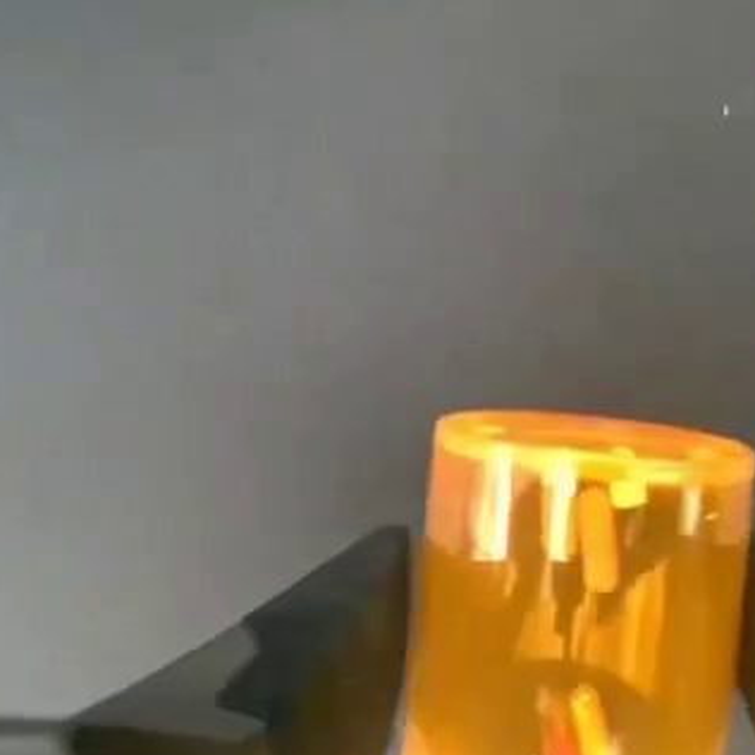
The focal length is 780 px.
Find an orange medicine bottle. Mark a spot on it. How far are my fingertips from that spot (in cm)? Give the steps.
Where the fingertips would meet: at (561, 574), depth ≈ 11.0 cm
Orange medicine bottle: at (591, 624), depth ≈ 8.3 cm
Forward = object depth − fingertip depth = 8.3 − 11.0 = -2.7 cm
Right of the fingertips ≈ 0.1 cm
Down from the fingertips ≈ 0.1 cm
Straight-line distance = √(forward² + right² + down²) = √((-2.7)² + 0.1² + 0.1²) = 2.7 cm
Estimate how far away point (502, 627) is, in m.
0.09
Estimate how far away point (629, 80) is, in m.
0.11
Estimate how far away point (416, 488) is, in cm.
12.1
